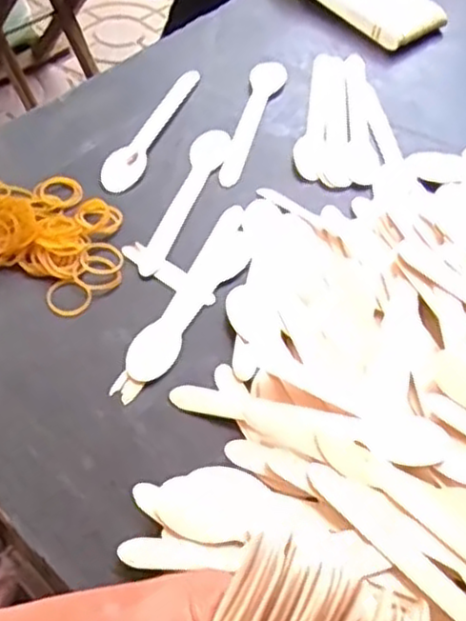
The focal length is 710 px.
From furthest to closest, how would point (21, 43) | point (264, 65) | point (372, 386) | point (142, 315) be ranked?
point (21, 43), point (264, 65), point (142, 315), point (372, 386)

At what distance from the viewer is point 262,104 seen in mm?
595

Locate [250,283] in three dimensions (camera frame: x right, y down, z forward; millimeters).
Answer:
(11, -18, 471)

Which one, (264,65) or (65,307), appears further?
(264,65)

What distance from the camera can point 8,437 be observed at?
0.40m

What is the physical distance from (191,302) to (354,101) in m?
0.25

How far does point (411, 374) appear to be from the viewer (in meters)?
0.42

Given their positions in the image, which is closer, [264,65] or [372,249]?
[372,249]

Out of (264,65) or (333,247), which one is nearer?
(333,247)

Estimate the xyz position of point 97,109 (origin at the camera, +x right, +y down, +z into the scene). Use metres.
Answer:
(-0.106, -0.158, 0.568)

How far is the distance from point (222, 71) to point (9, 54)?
71.6cm

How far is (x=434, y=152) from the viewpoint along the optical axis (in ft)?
1.82

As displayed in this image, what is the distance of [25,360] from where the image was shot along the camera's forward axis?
430mm

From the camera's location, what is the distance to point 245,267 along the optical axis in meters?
0.48

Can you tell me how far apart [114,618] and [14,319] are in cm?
26.4

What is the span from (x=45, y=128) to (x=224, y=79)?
15.5 centimetres

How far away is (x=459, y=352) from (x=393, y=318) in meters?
0.04

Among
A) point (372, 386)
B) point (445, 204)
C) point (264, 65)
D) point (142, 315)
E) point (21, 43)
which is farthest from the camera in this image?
point (21, 43)

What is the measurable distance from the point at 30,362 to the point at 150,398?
0.08 m

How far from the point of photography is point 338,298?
0.45 m

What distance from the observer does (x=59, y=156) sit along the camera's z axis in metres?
0.54

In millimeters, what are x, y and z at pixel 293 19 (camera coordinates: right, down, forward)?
(56, -270, 687)

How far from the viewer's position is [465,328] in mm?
432
